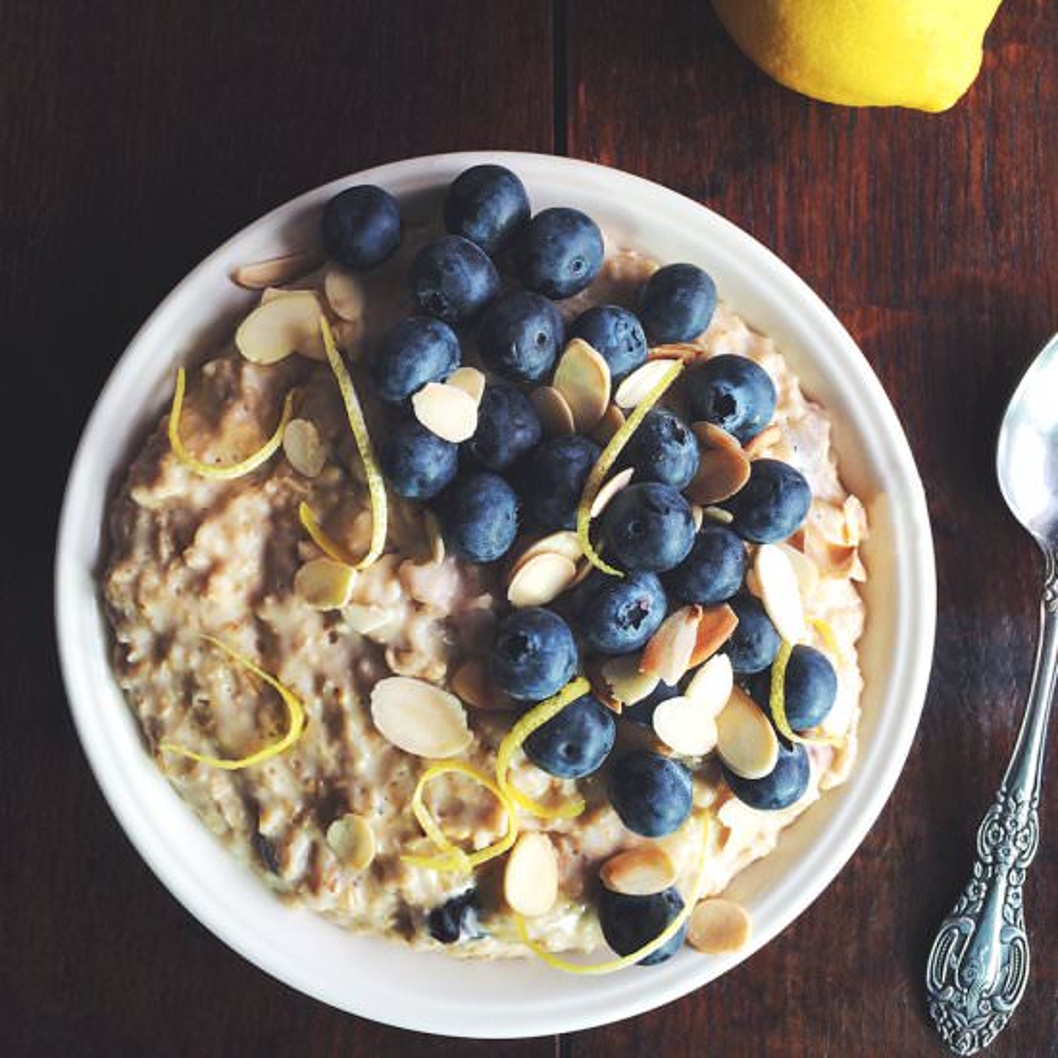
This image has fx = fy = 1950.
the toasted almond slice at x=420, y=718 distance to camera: 33.8 centimeters
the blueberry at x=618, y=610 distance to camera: 32.9 centimeters
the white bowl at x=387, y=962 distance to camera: 36.1 centimeters
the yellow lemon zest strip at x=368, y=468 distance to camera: 33.5 centimeters
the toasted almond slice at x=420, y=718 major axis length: 1.9 centimeters
